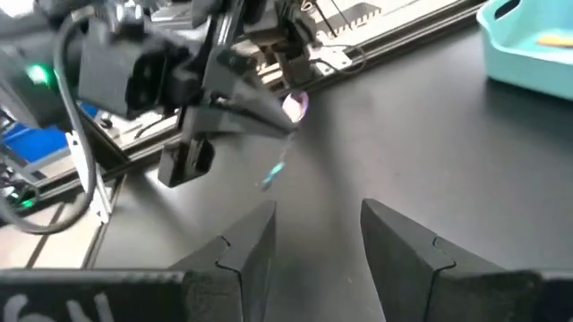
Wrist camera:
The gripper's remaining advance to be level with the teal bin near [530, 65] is 224 millimetres.
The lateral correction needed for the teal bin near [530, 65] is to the right.
